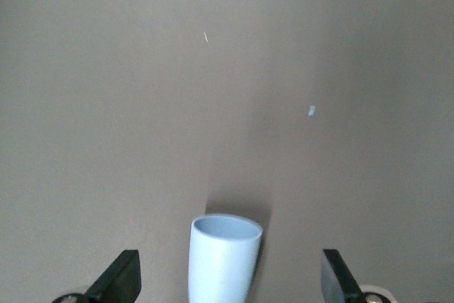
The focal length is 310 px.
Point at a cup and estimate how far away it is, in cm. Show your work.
Position in the image: (223, 271)
Edges: (188, 268), (254, 275)
Apparent span = sqrt((254 - 188)^2 + (275 - 268)^2) = 66 px
True span ≈ 7.4 cm
Depth = focal length * true span / apparent span = 310 * 7.4 / 66 = 34.8 cm
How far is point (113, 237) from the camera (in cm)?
36.8
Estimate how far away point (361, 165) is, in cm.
38.9
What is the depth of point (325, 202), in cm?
38.5
